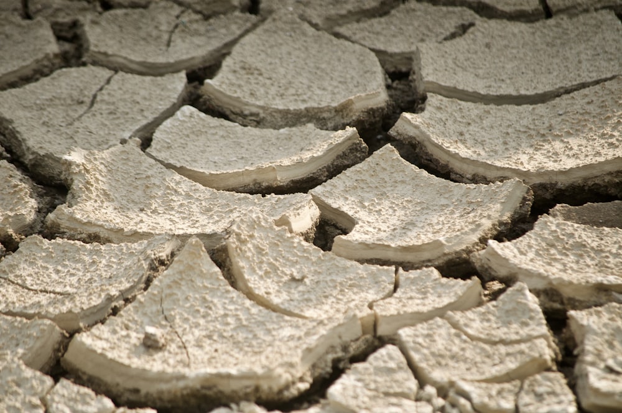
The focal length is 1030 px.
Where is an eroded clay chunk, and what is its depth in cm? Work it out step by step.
Position in the image: (158, 201)
Opposite edges: (70, 191), (316, 216)
Apparent size = √((316 − 70)² + (216 − 191)²) = 247 px
Actual size ≈ 18.0 cm
Distance from the camera = focal length × actual size ÷ apparent size = 1030 × 18.0 ÷ 247 = 75.1 cm
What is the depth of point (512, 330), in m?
0.613
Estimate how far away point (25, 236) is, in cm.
74.4
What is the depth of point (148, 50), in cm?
96.3
